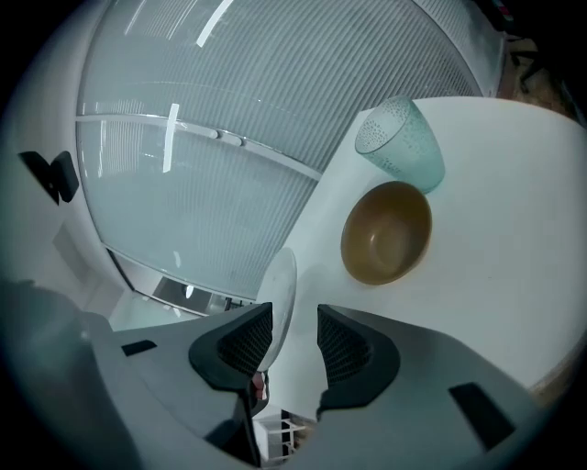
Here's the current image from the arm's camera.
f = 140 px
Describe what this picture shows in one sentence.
A gripper with two dark ridged fingertips reaches over a white table holding a brown bowl, a pale blue-green cup and a white plate-like object, with a ribbed translucent panel behind.
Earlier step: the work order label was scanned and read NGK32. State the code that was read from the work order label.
The work order label read NGK32.
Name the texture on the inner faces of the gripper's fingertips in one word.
Ridged
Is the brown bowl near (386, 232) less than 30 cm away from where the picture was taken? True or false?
true
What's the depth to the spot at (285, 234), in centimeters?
~75.9 cm
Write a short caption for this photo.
Gripper above a tabletop with tableware
